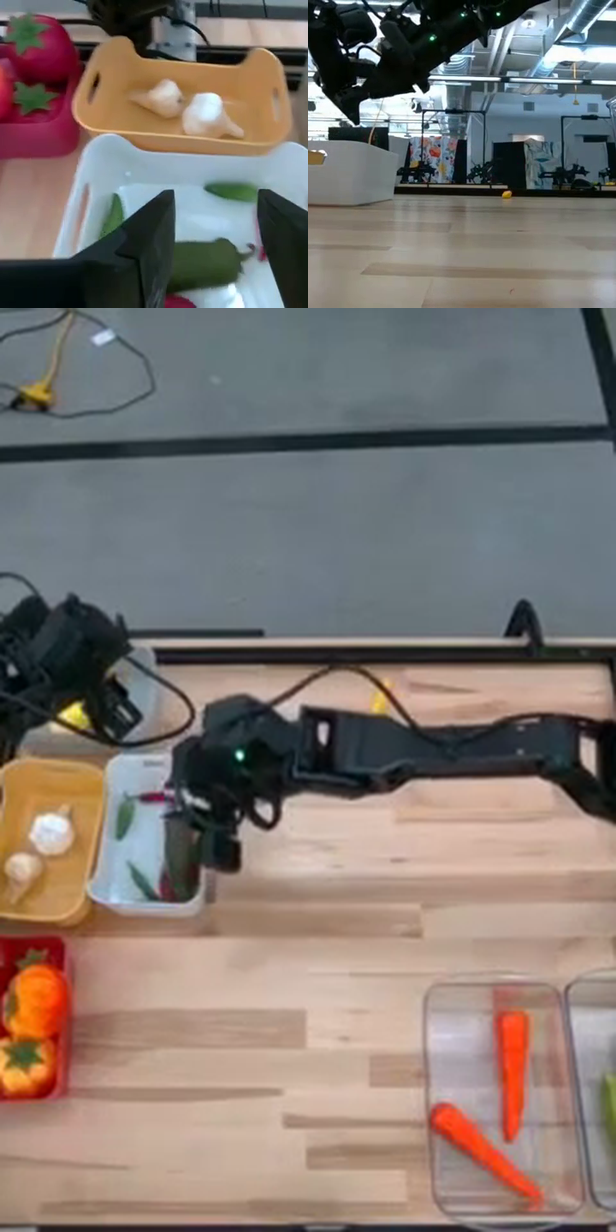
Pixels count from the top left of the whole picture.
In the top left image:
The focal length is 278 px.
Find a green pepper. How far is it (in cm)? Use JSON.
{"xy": [204, 262], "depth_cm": 22.8}
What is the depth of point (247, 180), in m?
0.29
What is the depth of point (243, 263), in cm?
26.1
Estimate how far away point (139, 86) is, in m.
0.37
